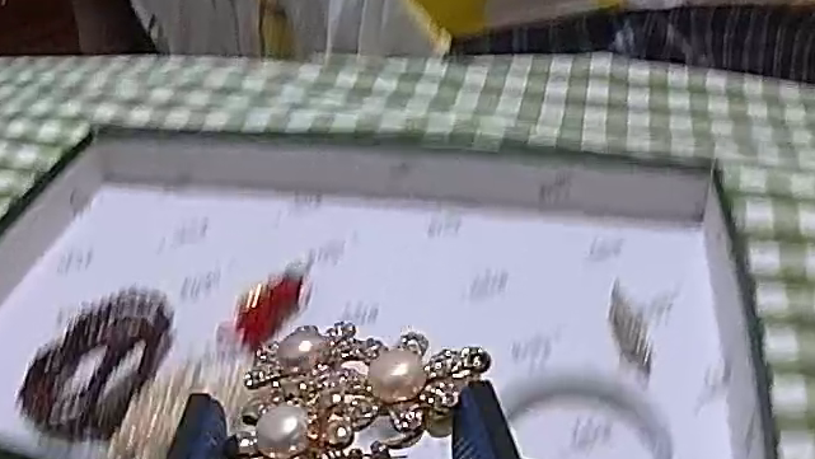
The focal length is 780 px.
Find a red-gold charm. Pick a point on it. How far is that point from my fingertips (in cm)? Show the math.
Where the fingertips would meet: at (342, 438), depth ~ 12.9 cm
Red-gold charm: at (271, 305), depth ~ 32.0 cm
Ahead = object depth - fingertip depth = 32.0 - 12.9 = 19.1 cm
Right of the fingertips ~ -2.8 cm
Down from the fingertips ~ -0.2 cm
Straight-line distance = sqrt(ahead**2 + right**2 + down**2) = sqrt(19.1**2 + (-2.8)**2 + (-0.2)**2) = 19.3 cm
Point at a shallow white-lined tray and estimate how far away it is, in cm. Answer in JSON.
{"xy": [727, 317], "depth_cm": 27.7}
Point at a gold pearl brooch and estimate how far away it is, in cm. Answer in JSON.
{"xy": [347, 417], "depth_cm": 13.1}
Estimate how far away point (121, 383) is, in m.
0.294
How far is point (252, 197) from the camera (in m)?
0.402
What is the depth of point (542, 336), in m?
0.300
